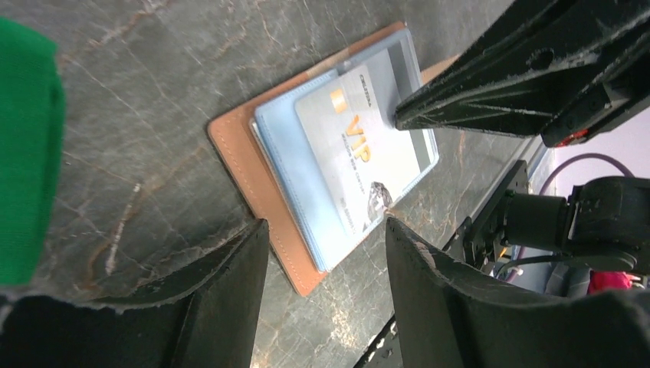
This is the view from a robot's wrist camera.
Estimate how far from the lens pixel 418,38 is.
0.249 m
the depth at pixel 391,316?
0.250 m
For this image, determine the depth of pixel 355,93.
0.178 m
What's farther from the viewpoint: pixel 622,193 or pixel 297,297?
pixel 622,193
